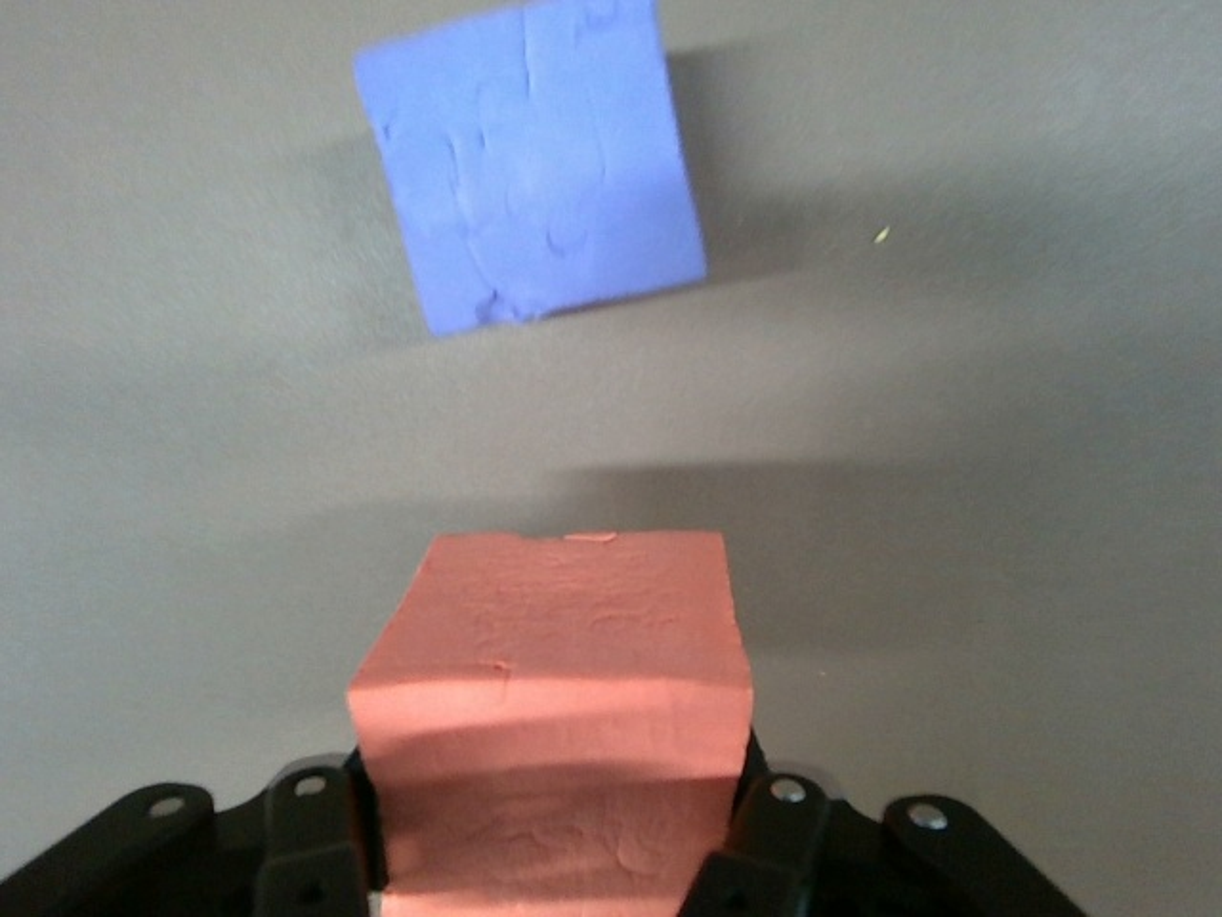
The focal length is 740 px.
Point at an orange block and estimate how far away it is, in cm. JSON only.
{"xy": [548, 698], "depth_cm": 11.5}
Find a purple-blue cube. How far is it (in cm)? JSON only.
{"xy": [524, 119], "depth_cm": 14.8}
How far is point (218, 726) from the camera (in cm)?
26.7
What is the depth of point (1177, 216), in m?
0.195
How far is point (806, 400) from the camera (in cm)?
21.7
